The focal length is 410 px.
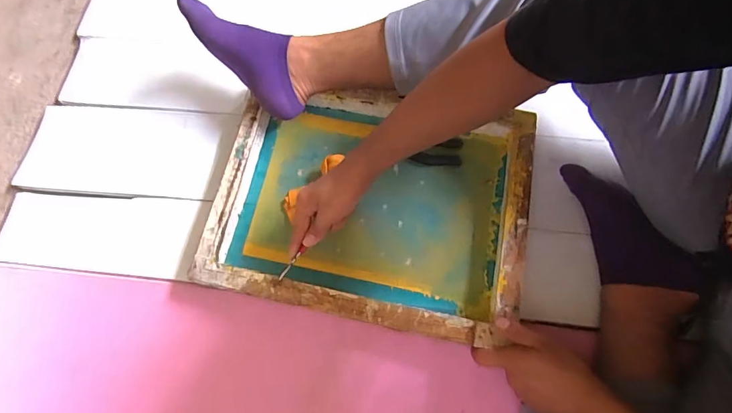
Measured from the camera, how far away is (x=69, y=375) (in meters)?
0.577

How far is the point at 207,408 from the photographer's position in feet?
1.852

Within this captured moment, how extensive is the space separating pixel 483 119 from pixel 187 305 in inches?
19.02

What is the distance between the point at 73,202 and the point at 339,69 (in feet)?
1.574

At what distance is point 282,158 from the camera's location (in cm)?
64.9

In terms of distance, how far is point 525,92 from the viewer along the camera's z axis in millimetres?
440

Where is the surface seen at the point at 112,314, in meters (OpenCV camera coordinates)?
(-0.375, 0.159, 0.604)

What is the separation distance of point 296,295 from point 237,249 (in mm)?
128

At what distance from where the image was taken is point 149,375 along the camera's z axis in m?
0.579

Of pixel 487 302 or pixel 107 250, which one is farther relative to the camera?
pixel 107 250

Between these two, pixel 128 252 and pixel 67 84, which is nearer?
pixel 128 252

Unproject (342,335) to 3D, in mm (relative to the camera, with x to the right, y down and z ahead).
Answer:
(-34, 183, 583)

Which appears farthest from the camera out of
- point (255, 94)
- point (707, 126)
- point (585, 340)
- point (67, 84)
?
point (67, 84)

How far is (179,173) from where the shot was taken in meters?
0.667

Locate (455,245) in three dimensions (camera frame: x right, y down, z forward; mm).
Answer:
(135, 58, 614)

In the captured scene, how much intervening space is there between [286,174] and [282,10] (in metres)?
0.379

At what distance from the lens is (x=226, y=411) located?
0.562 meters

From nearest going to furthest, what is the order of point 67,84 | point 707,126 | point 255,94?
point 707,126, point 255,94, point 67,84

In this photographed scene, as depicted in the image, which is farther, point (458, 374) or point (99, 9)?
point (99, 9)

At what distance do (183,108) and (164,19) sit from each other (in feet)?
0.628

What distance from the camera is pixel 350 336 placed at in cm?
58.1

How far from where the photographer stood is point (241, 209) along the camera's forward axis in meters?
0.647

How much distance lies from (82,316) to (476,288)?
57.9 cm
